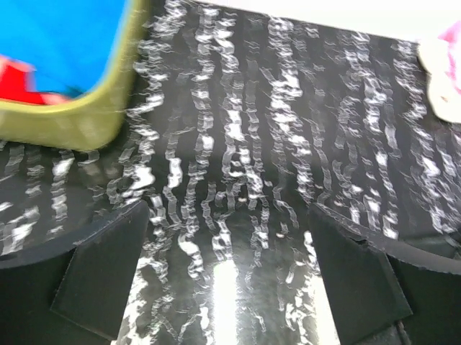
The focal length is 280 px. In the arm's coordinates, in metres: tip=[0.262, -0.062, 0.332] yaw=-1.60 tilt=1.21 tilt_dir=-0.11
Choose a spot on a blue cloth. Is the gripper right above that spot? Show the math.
Blue cloth: pixel (66, 39)
Going straight down, the gripper lands at: (185, 252)
Gap right in the image ≈ -0.188 m
Gap up in the image ≈ 0.266 m
Image right, in the arm's axes = (cos(yaw), sin(yaw)) = (cos(-1.60), sin(-1.60)) = (-0.029, -1.000)
Image up, in the arm's axes = (-sin(yaw), cos(yaw)) = (1.000, -0.029)
Move = gap right × image right + gap up × image up = -0.188 × (-0.029, -1.000) + 0.266 × (1.000, -0.029) = (0.271, 0.180) m
Goal = tip + move = (0.262, -0.062) + (0.271, 0.180) = (0.533, 0.118) m
Length of the move = √(0.271² + 0.180²) = 0.325 m
Lined up (within 0.02 m)? 0.325 ≥ 0.02, so no
